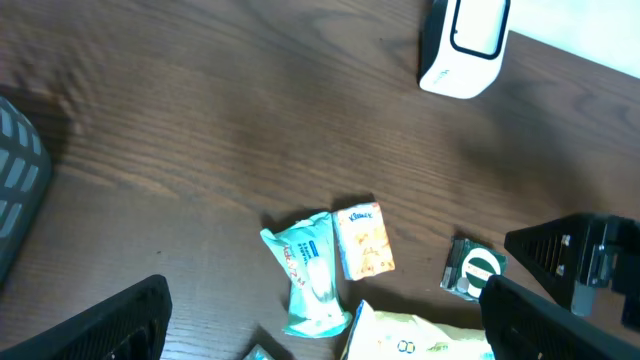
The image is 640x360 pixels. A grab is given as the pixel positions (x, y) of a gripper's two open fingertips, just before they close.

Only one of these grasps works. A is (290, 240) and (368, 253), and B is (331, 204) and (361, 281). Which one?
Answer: B

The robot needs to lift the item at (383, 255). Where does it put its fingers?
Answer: [[318, 208], [343, 287]]

